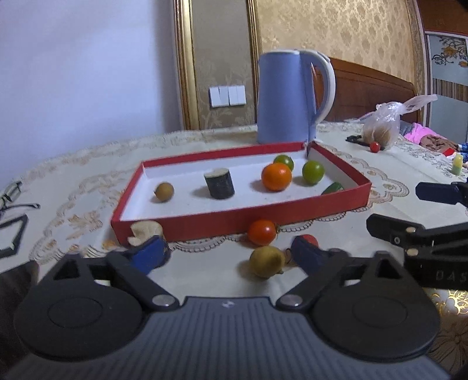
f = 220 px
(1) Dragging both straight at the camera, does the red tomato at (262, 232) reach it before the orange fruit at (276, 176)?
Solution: Yes
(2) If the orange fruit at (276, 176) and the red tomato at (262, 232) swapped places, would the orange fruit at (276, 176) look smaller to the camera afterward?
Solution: No
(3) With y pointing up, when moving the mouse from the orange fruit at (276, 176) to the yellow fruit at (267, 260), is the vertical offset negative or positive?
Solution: Negative
